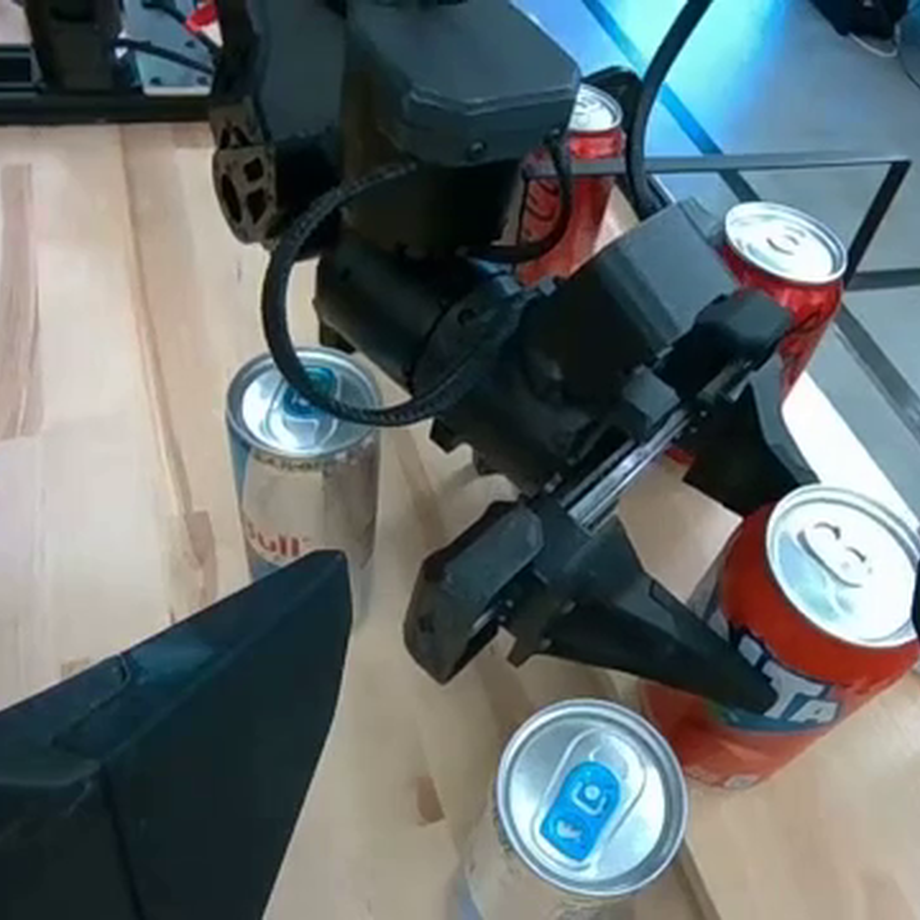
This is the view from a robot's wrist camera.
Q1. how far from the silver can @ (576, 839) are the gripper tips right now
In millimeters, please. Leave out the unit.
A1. 132

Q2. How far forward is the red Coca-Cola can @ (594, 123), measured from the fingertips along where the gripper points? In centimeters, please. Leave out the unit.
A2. 41.2

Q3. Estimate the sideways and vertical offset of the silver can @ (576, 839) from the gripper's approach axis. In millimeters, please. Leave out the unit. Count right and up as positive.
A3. [-10, -112]

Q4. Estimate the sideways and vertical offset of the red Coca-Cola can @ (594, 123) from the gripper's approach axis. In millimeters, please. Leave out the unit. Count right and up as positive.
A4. [1, 65]

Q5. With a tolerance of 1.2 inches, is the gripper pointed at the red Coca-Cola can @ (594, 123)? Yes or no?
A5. no

